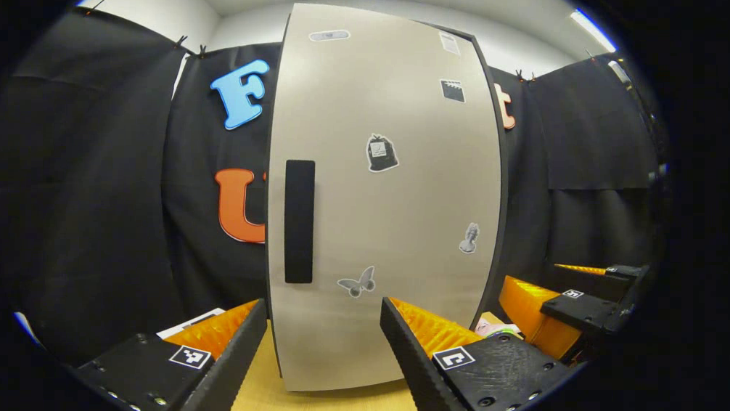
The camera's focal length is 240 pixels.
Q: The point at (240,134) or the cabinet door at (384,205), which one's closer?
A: cabinet door at (384,205)
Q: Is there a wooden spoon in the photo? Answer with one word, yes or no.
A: No
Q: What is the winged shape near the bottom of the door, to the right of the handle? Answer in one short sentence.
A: It is a butterfly sticker.
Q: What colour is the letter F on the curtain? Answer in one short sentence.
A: The letter F is blue.
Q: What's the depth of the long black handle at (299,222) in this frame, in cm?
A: 27.9
